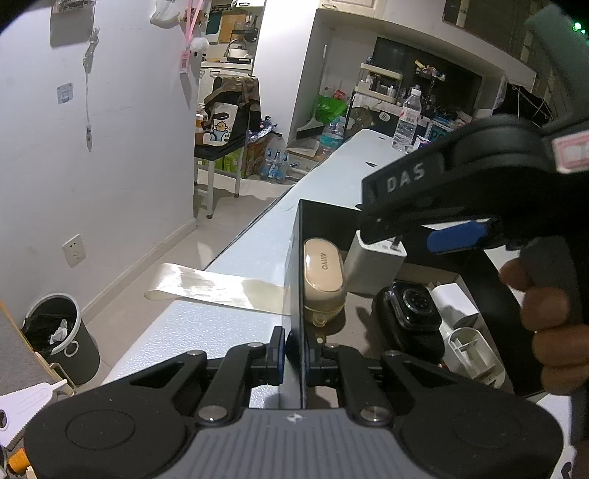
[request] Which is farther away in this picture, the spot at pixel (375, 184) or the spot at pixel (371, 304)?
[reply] The spot at pixel (371, 304).
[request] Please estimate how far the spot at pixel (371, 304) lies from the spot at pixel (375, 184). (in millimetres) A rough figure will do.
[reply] 148mm.
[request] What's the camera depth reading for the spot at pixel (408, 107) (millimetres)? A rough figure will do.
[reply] 711mm.
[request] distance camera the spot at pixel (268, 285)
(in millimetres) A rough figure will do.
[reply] 232mm.
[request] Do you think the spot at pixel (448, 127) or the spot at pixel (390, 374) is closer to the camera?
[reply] The spot at pixel (390, 374).
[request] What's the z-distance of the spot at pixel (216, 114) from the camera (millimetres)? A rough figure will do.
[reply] 1161mm.
